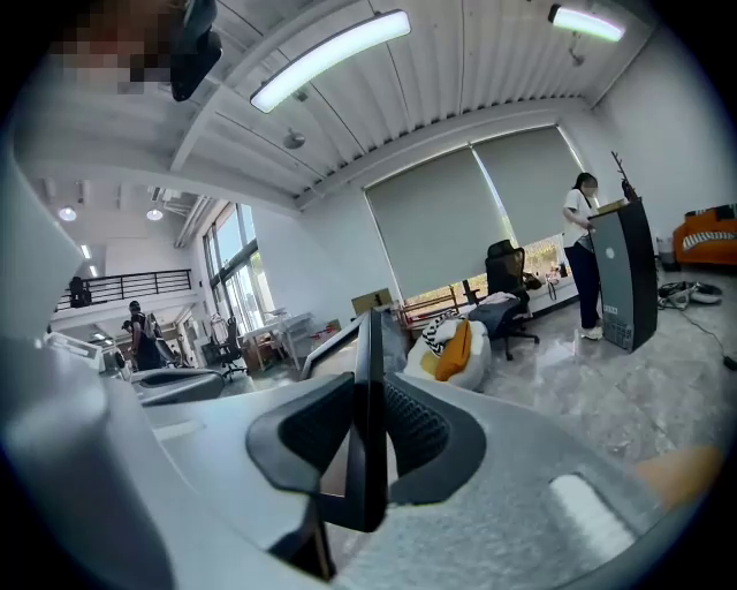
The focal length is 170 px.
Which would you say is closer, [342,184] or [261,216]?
[342,184]

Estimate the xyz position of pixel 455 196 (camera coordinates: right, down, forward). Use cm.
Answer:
(113.6, -122.7, 199.8)

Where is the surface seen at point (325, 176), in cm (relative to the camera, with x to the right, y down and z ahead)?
(-65.3, -166.0, 226.2)

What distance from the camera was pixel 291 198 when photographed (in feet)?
7.947

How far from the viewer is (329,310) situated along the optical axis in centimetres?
266.2

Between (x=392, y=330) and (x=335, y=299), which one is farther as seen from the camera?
(x=335, y=299)

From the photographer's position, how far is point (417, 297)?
7.672 feet

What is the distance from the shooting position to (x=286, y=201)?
230.1 cm

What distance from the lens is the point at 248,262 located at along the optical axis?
11.998ft

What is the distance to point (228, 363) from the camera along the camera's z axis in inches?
98.53

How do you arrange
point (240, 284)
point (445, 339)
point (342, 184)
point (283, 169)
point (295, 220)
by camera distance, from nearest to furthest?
1. point (445, 339)
2. point (283, 169)
3. point (342, 184)
4. point (295, 220)
5. point (240, 284)

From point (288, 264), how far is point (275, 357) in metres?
1.790

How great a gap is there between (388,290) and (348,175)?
171.7 centimetres

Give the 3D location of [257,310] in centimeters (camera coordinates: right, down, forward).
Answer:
(-268.2, 51.1, 371.4)

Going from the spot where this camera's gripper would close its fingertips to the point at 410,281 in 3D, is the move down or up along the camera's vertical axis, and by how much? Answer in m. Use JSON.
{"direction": "up", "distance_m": 0.156}

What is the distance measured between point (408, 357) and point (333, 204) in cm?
234.1

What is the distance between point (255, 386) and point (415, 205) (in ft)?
10.878

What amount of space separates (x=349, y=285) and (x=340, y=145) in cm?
186.3

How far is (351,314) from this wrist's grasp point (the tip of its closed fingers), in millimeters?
2487

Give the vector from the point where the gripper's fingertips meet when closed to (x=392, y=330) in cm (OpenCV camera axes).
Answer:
(24.7, 38.2, 169.7)

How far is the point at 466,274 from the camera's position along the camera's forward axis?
6.894ft

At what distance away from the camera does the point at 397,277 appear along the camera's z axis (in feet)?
7.817

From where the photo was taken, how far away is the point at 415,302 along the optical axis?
234.9cm

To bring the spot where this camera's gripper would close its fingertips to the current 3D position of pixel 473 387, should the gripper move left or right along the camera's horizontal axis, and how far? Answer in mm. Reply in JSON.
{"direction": "right", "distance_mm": 782}

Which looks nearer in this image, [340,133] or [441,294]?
[340,133]

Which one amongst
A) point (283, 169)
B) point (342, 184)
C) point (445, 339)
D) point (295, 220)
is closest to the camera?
point (445, 339)

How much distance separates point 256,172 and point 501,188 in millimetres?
3115
